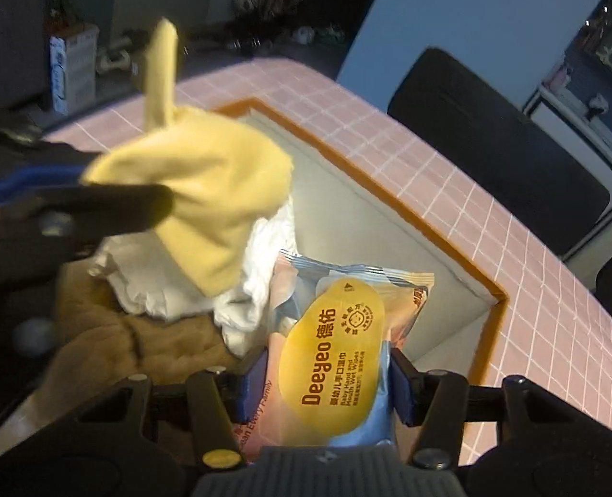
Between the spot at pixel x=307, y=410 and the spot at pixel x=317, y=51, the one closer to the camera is the spot at pixel x=307, y=410.
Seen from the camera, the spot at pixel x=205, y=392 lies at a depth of 0.08 metres.
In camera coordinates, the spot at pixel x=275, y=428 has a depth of 0.12 metres.
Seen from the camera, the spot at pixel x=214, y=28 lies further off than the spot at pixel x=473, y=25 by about 0.84 metres.
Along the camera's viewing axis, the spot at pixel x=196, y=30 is 2.06 metres out.
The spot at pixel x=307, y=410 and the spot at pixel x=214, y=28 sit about 2.70 metres from each other.
